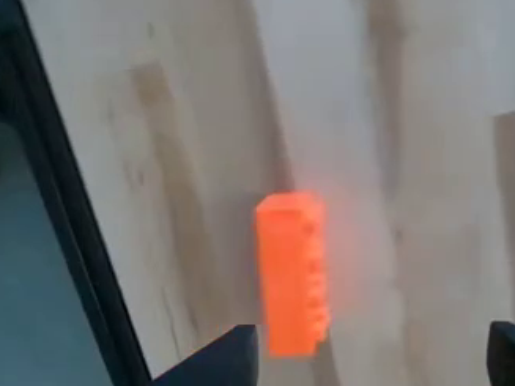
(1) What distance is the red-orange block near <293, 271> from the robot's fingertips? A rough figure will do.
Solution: 10 cm
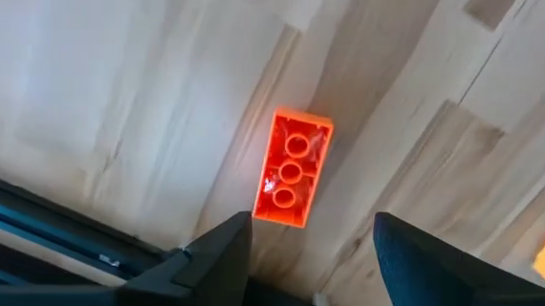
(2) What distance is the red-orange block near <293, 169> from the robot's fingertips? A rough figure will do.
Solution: 7 cm
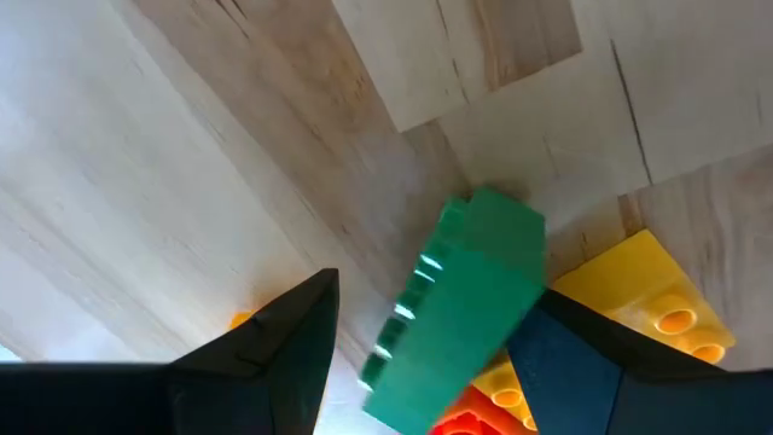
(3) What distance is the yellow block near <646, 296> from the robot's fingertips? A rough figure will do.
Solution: 6 cm
